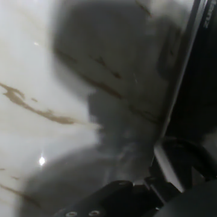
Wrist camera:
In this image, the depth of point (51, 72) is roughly 34.1 cm.
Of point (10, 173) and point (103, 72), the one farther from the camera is point (10, 173).
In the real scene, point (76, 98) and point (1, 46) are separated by 10.5 cm, point to point.
